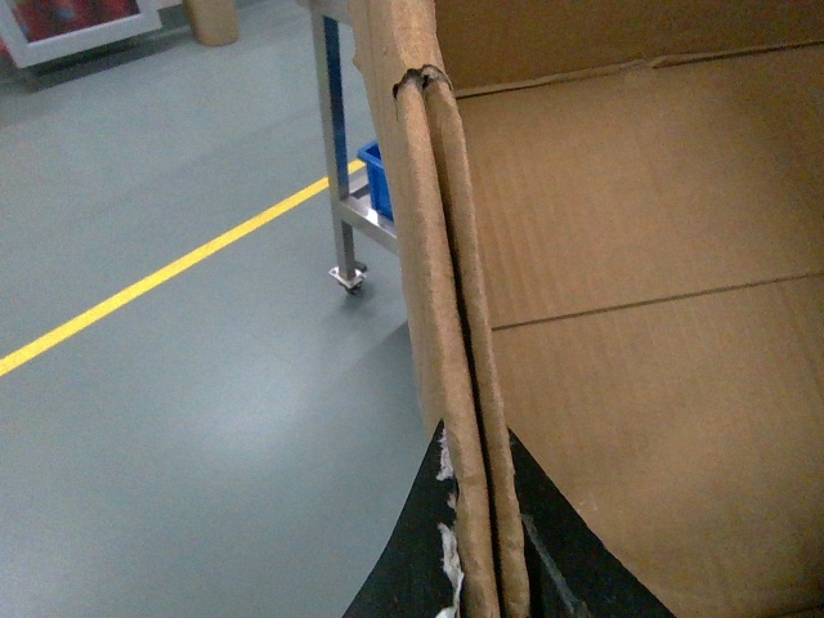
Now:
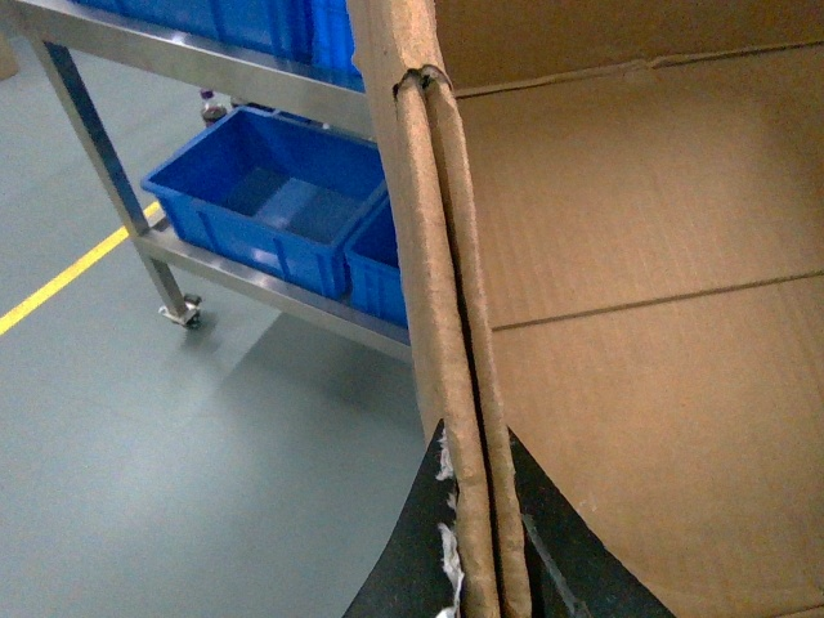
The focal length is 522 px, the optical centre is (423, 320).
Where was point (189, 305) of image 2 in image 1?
[357, 272]
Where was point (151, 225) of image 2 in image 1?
[351, 191]
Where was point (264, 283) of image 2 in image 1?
hidden
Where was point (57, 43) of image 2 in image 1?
[333, 17]
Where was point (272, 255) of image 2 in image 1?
hidden
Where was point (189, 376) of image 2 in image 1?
[344, 336]
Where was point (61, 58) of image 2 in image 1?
[328, 31]
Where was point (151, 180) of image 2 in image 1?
[367, 151]
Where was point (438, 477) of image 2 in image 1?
on the gripper
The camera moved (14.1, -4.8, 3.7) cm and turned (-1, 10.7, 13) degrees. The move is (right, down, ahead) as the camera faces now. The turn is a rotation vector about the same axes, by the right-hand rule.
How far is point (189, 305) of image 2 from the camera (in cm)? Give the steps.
Match in image 1: (357, 272)
Lens distortion: small
Without the rotation = (357, 272) rotated by (1, -10.7, -13) degrees = (244, 289)
Parallax in x = 244 - 189 = 55 px
Pixels from centre = 244 - 423 = -179 px
Depth = (focal length × move right - pixels from centre × move ahead) / parallax = (522 × 14.1 - (-179) × 3.7) / 55 = (7360.2 - (-662.3)) / 55 = 8022.5 / 55 = 145.9 cm
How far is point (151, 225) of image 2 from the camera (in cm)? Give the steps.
Match in image 1: (351, 191)
Lens distortion: small
Without the rotation = (351, 191) rotated by (1, -10.7, -13) degrees = (218, 207)
Parallax in x = 218 - 151 = 67 px
Pixels from centre = 218 - 423 = -205 px
Depth = (focal length × move right - pixels from centre × move ahead) / parallax = (522 × 14.1 - (-205) × 3.7) / 67 = (7360.2 - (-758.5)) / 67 = 8118.7 / 67 = 121.2 cm
